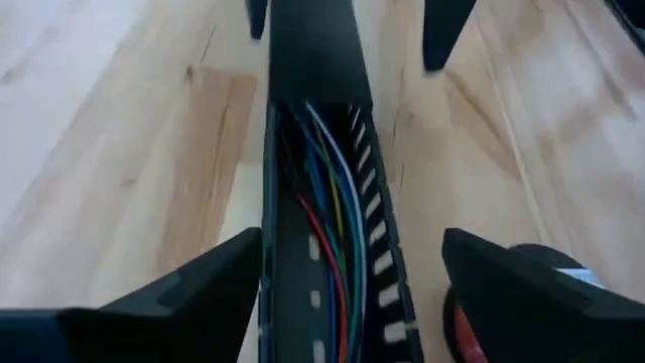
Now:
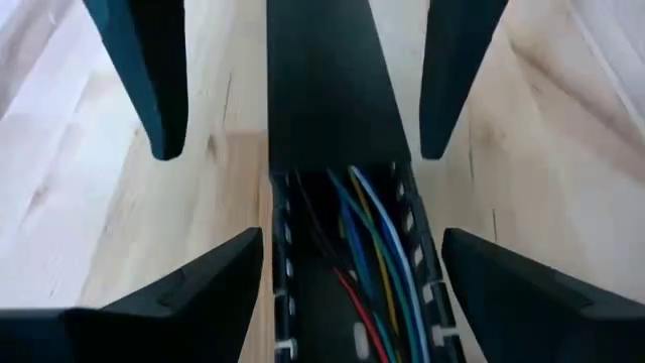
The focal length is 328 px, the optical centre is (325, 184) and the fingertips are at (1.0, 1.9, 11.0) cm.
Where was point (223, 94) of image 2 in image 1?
[206, 38]
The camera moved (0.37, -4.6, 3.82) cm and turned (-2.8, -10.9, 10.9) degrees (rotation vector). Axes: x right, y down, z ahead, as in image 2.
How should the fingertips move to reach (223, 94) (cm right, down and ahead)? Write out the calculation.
In image 1: (206, 38)
Lens distortion: small
With the camera's turn undone = (206, 38) rotated by (2.8, 10.9, -10.9) degrees = (245, 46)
Shift in y = 46 - 94 = -48 px
Pixels from centre = 46 - 184 = -138 px
Depth = (focal length * move down - pixels from centre * move ahead) / shift = (328 * (-4.6) - (-138) * 3.82) / (-48) = (-1508.8 - (-527.16)) / (-48) = -981.64 / (-48) = 20.5 cm
Right of the camera = (x - centre x) * depth / focal length = (223 - 325) * 20.5 / 328 = -6.4 cm
Down from the camera = (y - centre y) * depth / focal length = (94 - 184) * 20.5 / 328 = -5.6 cm
From the fingertips = (right, down, depth) - fingertips = (-6.4, -5.6, 20.5) - (1.0, 1.9, 11.0) = (-7.4, -7.5, 9.5) cm
Would closing now pinch that exact spot? no
